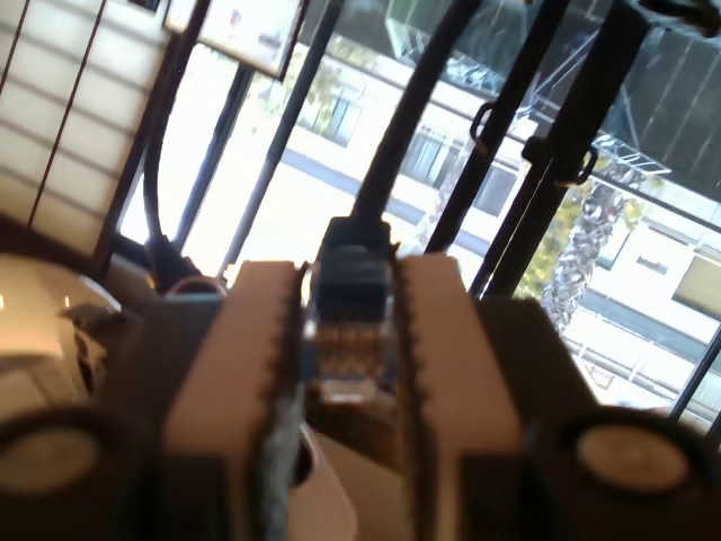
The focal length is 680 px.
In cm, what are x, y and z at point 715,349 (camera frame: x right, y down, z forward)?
(172.4, 36.0, 333.0)

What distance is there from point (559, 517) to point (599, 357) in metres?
3.680

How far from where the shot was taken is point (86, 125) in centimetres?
260.8

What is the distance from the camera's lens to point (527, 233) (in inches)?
102.70

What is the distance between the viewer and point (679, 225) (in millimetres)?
3218

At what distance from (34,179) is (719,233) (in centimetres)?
296.6

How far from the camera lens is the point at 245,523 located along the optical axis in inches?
2.67

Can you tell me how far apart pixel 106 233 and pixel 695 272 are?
2.636 metres

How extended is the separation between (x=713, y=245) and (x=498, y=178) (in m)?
1.077

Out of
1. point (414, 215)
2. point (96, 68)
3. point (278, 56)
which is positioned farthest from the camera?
point (414, 215)

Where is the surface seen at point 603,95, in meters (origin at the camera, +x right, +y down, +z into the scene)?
(0.818, -0.599, 2.304)

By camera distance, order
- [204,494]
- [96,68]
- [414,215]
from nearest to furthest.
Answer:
[204,494], [96,68], [414,215]

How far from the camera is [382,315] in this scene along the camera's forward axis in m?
0.109

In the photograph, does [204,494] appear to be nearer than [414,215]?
Yes

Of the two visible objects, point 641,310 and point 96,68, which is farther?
point 641,310

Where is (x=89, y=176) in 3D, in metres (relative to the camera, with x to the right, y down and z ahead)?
(-1.030, -0.379, 2.654)

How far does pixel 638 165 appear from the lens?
316.8 centimetres

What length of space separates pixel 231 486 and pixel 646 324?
363.2 centimetres

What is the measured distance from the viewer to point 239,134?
8.839 ft

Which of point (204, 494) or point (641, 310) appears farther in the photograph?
point (641, 310)

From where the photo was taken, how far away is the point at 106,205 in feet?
8.780

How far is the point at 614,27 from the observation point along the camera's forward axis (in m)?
2.222

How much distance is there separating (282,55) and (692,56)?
1.744 m
